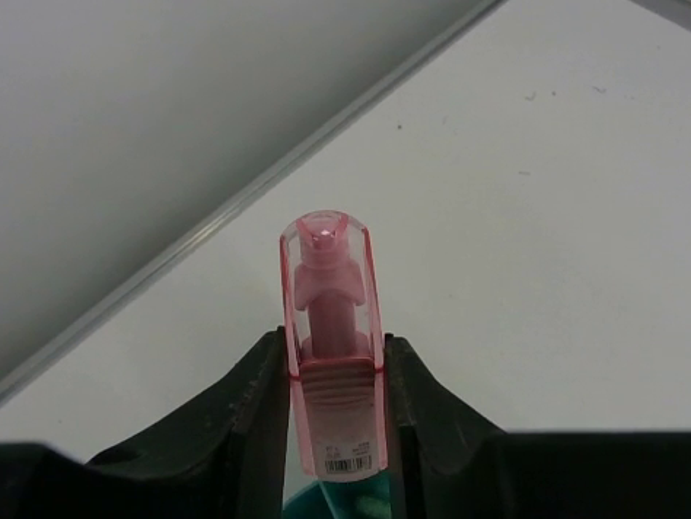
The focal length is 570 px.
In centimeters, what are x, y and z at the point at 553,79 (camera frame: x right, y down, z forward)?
(16.4, -14.2, 44.9)

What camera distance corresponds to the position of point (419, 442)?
78 millimetres

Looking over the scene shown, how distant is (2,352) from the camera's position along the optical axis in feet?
1.615

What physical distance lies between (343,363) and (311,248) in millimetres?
28

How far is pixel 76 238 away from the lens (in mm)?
469

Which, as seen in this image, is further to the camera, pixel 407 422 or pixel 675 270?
pixel 675 270

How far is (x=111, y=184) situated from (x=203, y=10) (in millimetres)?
151

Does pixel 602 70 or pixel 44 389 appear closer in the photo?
pixel 44 389

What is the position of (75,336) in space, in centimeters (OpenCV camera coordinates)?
(-20.3, 5.8, 43.1)

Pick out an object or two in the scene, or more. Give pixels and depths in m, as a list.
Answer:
- short pink marker (327, 270): 0.136 m

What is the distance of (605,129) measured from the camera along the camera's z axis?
0.418 meters

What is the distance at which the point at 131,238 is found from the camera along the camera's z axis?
0.506 meters

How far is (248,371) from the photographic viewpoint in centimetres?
11.7

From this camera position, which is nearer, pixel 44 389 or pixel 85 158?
pixel 44 389

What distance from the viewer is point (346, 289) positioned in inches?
5.38

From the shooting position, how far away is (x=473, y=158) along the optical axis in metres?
0.426

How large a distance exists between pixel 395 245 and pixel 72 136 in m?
0.243

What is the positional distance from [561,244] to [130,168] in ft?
1.092
